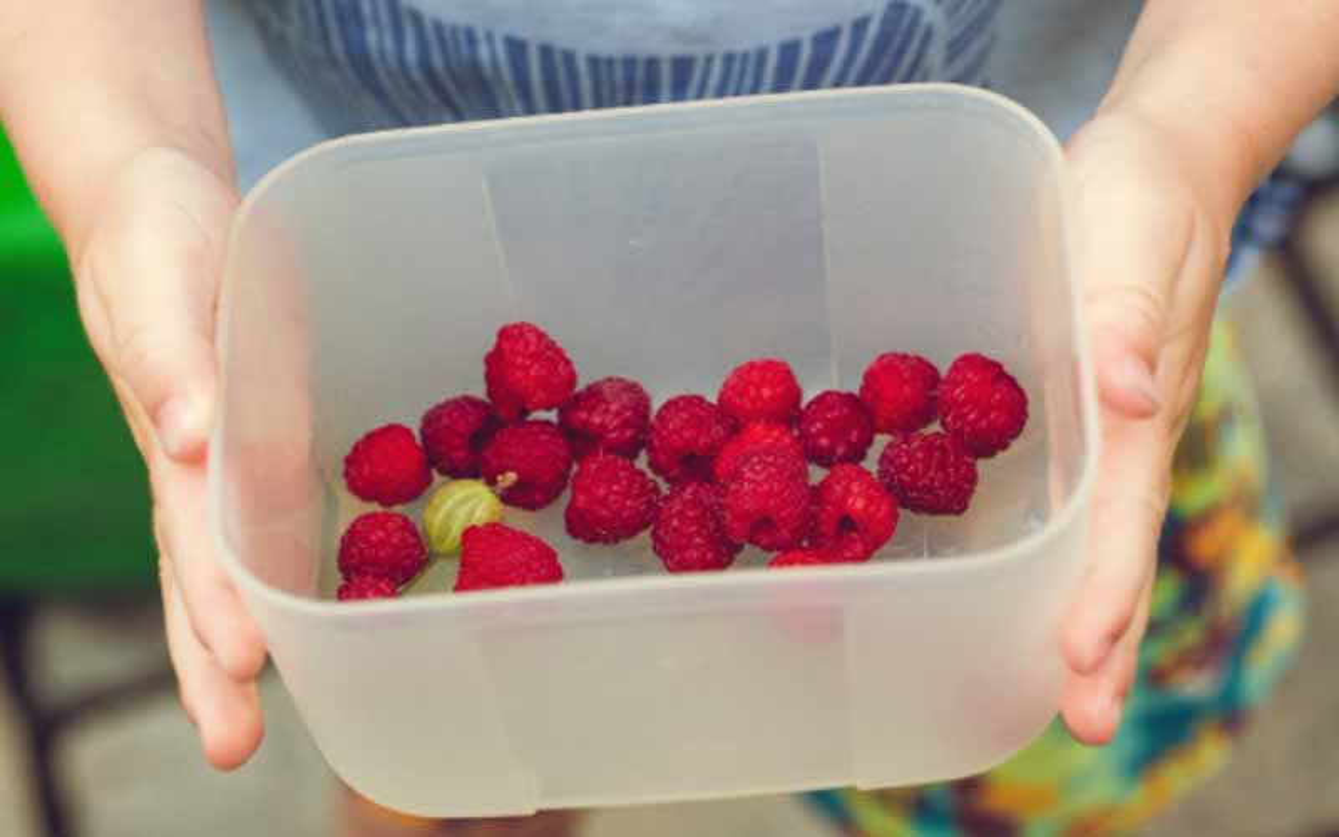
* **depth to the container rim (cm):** 44.5
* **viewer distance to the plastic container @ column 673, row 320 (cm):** 56.3
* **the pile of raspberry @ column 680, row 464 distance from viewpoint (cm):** 56.3
